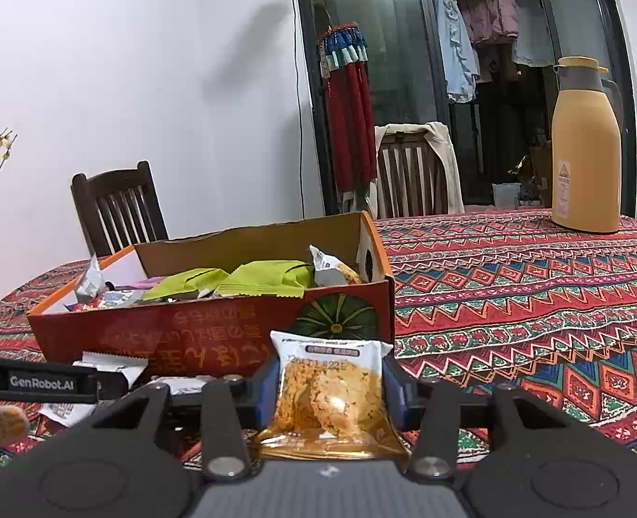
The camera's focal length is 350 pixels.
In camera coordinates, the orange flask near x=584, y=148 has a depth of 17.1in.
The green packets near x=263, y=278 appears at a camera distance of 9.1in.
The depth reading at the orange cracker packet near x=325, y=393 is 4.7in.
